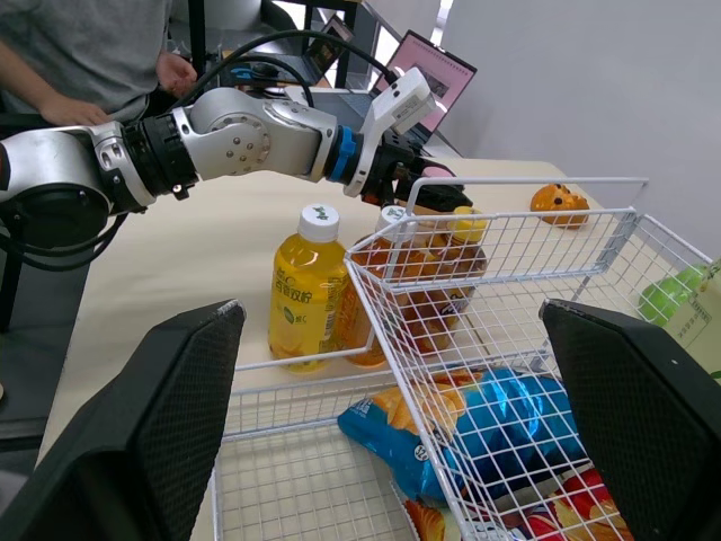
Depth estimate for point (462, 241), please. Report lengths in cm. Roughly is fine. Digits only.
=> 35
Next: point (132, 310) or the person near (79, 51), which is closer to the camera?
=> point (132, 310)
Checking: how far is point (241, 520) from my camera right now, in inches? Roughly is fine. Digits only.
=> 12
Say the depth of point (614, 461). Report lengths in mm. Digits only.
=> 76
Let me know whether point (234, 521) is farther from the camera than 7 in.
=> Yes.
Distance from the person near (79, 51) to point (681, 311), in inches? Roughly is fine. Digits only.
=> 45
